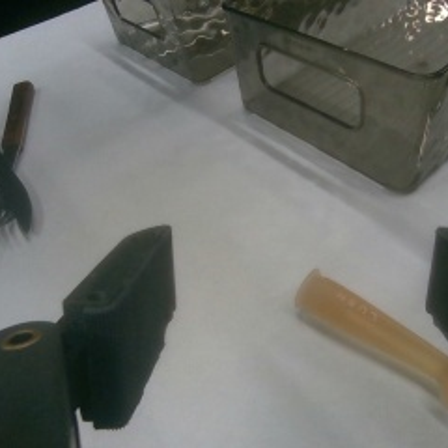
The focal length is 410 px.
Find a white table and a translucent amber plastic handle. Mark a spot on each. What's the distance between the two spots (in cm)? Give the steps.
White table: at (178, 159), depth ≈ 28.3 cm
Translucent amber plastic handle: at (378, 331), depth ≈ 17.4 cm
Gap in the image plane ≈ 14.2 cm
Depth gap = 28.3 − 17.4 = 10.9 cm
Straight-line distance = √(gap in the image plane² + depth gap²) = √(14.2² + 10.9²) = 17.9 cm
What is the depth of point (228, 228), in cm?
23.6
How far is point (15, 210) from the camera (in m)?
0.26
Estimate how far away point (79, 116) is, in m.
0.33
